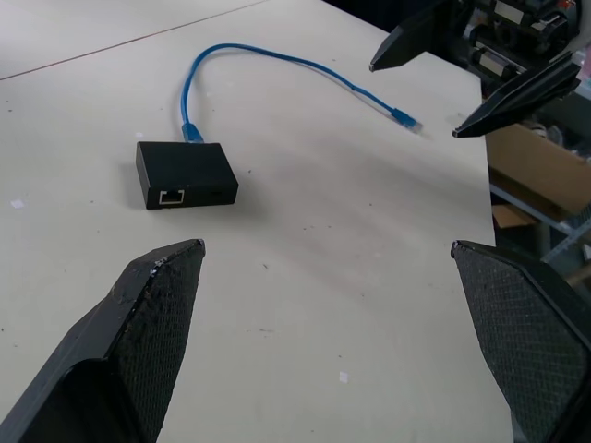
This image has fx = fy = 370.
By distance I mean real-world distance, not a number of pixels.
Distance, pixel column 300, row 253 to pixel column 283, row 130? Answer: Approximately 140 mm.
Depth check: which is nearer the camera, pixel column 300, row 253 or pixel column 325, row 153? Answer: Pixel column 300, row 253.
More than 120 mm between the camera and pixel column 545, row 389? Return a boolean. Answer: False
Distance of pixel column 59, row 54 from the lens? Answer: Approximately 293 mm.
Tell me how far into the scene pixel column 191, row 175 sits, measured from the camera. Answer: Approximately 219 mm.
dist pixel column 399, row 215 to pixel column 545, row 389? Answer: Approximately 230 mm.
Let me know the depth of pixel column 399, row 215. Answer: Approximately 289 mm.
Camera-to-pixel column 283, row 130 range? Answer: Approximately 323 mm.
